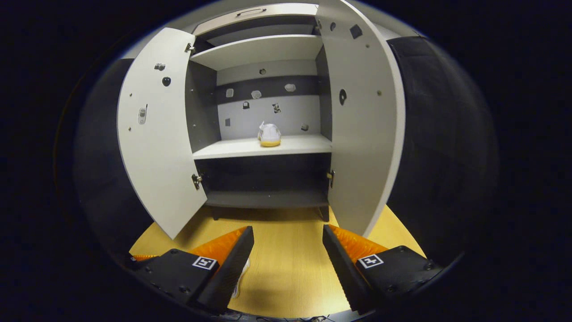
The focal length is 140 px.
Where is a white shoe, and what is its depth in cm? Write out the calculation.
Location: (269, 133)
Opposite edges: (258, 133), (280, 133)
Size in the image = 280 − 258 = 22 px
Real size ≈ 7.1 cm
Depth = focal length × real size ÷ size in the image = 140 × 7.1 ÷ 22 = 45.2 cm
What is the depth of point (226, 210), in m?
0.603
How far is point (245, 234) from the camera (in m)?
0.121
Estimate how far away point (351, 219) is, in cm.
26.5
